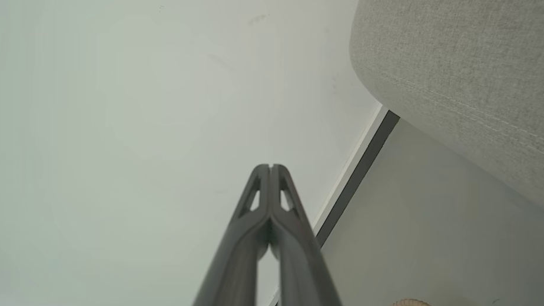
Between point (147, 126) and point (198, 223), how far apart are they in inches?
11.78

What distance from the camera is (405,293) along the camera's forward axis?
587 millimetres

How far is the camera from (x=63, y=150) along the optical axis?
2.130 feet

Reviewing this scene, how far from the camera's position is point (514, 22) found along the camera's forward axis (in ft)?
0.539

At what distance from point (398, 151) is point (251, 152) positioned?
0.374 m

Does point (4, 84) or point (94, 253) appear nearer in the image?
point (4, 84)

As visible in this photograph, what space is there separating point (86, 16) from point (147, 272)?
678mm

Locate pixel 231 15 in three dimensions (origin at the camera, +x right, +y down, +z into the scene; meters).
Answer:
(-0.084, -0.280, 0.584)

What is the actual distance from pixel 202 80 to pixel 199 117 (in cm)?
8.4

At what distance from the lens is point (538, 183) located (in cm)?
17.6

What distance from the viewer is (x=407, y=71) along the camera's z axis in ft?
0.898

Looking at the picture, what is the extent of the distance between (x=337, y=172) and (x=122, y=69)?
1.880 ft

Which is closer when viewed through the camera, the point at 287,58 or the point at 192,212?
the point at 287,58

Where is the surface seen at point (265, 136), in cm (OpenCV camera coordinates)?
(-1.7, -4.1, 70.6)

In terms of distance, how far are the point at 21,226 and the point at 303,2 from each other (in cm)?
87.1

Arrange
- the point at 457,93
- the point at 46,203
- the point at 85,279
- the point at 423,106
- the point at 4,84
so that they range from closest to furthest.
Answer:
the point at 457,93, the point at 423,106, the point at 4,84, the point at 46,203, the point at 85,279

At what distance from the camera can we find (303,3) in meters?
0.595

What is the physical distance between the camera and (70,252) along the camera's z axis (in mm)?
765

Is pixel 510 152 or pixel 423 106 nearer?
pixel 510 152

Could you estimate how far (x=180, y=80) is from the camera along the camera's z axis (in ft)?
2.045

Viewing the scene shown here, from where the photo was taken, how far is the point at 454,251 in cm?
51.8

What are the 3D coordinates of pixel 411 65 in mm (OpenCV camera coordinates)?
(130, -81, 265)

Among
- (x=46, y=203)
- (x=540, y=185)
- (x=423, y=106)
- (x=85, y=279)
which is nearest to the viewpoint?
(x=540, y=185)
